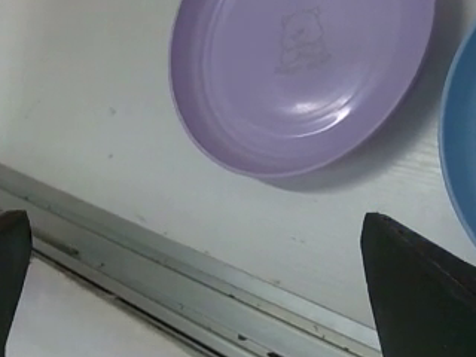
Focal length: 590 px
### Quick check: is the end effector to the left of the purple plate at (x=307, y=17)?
Yes

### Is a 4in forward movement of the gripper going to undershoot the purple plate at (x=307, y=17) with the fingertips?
Yes

